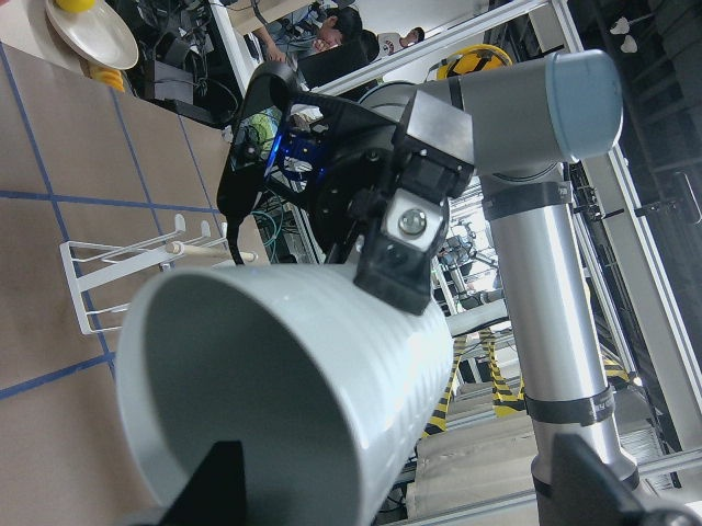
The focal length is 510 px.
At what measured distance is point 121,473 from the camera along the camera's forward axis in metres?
0.672

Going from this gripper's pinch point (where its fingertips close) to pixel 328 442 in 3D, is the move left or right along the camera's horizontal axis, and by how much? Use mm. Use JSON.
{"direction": "left", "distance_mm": 21}

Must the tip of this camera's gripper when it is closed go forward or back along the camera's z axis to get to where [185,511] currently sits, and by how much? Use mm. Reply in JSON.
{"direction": "back", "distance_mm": 50}

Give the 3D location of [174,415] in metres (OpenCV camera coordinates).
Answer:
(-0.053, 0.044, 0.149)

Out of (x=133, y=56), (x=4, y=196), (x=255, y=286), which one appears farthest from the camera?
(x=133, y=56)

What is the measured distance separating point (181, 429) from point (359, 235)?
4.24 inches

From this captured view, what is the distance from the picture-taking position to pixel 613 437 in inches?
18.58

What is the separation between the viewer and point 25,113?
72.3 cm

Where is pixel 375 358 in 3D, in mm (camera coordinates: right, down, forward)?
(5, 23, 122)

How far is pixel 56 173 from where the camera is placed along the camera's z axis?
0.742 metres

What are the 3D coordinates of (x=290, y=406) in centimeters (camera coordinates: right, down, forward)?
(-2.1, 4.7, 17.0)

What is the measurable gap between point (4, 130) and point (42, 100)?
112mm

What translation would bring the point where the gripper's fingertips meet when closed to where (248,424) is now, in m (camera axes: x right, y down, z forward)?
(-0.046, -0.007, 0.002)

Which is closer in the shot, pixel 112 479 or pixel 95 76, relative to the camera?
pixel 112 479

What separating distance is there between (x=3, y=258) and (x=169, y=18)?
31.42 inches

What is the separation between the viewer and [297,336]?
0.109m

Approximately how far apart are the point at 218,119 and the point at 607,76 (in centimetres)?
119.8

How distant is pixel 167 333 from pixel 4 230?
0.613 metres

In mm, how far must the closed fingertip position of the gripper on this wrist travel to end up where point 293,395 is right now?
38

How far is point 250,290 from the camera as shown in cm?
11.3

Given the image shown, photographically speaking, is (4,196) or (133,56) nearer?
(4,196)

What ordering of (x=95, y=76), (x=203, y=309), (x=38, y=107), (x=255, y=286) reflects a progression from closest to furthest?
1. (x=255, y=286)
2. (x=203, y=309)
3. (x=38, y=107)
4. (x=95, y=76)

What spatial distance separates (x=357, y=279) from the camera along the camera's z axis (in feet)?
0.477

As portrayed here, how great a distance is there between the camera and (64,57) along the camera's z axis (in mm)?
952

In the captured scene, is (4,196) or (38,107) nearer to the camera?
(4,196)

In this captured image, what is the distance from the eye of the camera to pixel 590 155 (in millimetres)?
370

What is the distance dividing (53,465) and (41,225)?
1.018ft
